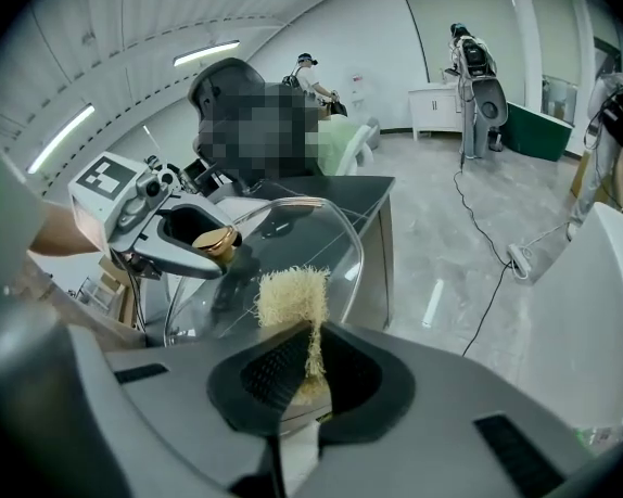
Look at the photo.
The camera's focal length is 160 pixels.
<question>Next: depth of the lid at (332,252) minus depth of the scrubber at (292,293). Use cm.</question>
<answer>5.6</answer>
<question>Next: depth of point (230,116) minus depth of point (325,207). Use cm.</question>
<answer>19.8</answer>
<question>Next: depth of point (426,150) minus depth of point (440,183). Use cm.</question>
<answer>43.2</answer>
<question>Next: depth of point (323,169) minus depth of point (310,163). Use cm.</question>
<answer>12.8</answer>
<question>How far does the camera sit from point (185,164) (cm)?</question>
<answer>291.7</answer>
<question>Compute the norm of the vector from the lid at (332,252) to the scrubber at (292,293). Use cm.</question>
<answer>7.6</answer>
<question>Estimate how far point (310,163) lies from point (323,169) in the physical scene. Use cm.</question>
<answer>14.9</answer>
